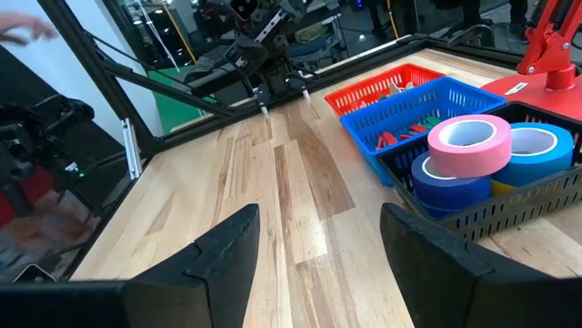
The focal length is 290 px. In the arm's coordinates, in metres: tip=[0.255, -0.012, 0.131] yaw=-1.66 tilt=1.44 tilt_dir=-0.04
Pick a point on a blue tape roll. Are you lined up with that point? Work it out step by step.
Blue tape roll: at (542, 142)
Spot straight below the gripper: below the picture
Offset right in the picture ≈ 0.170 m
Offset up in the picture ≈ 0.137 m
Picture right, in the arm's axes = (cos(yaw), sin(yaw)) = (cos(-1.66), sin(-1.66)) = (-0.089, -0.996)
Picture up, in the arm's axes = (-sin(yaw), cos(yaw)) = (0.996, -0.089)
Move = offset right × picture right + offset up × picture up = 0.170 × (-0.089, -0.996) + 0.137 × (0.996, -0.089) = (0.121, -0.182) m
New position = tip + move = (0.255, -0.012) + (0.121, -0.182) = (0.376, -0.194) m
Distance to move = √(0.121² + (-0.182)²) = 0.219 m
Lined up (within 0.02 m)? 0.219 ≥ 0.02, so no
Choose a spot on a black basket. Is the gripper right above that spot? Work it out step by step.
Black basket: at (550, 194)
Spot straight below the gripper: below the picture
Offset right in the picture ≈ 0.147 m
Offset up in the picture ≈ 0.094 m
Picture right, in the arm's axes = (cos(yaw), sin(yaw)) = (cos(-1.66), sin(-1.66)) = (-0.089, -0.996)
Picture up, in the arm's axes = (-sin(yaw), cos(yaw)) = (0.996, -0.089)
Move = offset right × picture right + offset up × picture up = 0.147 × (-0.089, -0.996) + 0.094 × (0.996, -0.089) = (0.081, -0.155) m
New position = tip + move = (0.255, -0.012) + (0.081, -0.155) = (0.336, -0.167) m
Distance to move = √(0.081² + (-0.155)²) = 0.175 m
Lined up (within 0.02 m)? 0.175 ≥ 0.02, so no
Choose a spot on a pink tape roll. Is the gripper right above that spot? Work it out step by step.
Pink tape roll: at (471, 156)
Spot straight below the gripper: below the picture
Offset right in the picture ≈ 0.102 m
Offset up in the picture ≈ 0.114 m
Picture right, in the arm's axes = (cos(yaw), sin(yaw)) = (cos(-1.66), sin(-1.66)) = (-0.089, -0.996)
Picture up, in the arm's axes = (-sin(yaw), cos(yaw)) = (0.996, -0.089)
Move = offset right × picture right + offset up × picture up = 0.102 × (-0.089, -0.996) + 0.114 × (0.996, -0.089) = (0.104, -0.112) m
New position = tip + move = (0.255, -0.012) + (0.104, -0.112) = (0.359, -0.124) m
Distance to move = √(0.104² + (-0.112)²) = 0.153 m
Lined up (within 0.02 m)? 0.153 ≥ 0.02, so no
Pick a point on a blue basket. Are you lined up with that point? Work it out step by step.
Blue basket: at (446, 98)
Spot straight below the gripper: below the picture
Offset right in the picture ≈ 0.160 m
Offset up in the picture ≈ 0.299 m
Picture right, in the arm's axes = (cos(yaw), sin(yaw)) = (cos(-1.66), sin(-1.66)) = (-0.089, -0.996)
Picture up, in the arm's axes = (-sin(yaw), cos(yaw)) = (0.996, -0.089)
Move = offset right × picture right + offset up × picture up = 0.160 × (-0.089, -0.996) + 0.299 × (0.996, -0.089) = (0.284, -0.186) m
New position = tip + move = (0.255, -0.012) + (0.284, -0.186) = (0.539, -0.198) m
Distance to move = √(0.284² + (-0.186)²) = 0.339 m
Lined up (within 0.02 m)? 0.339 ≥ 0.02, so no
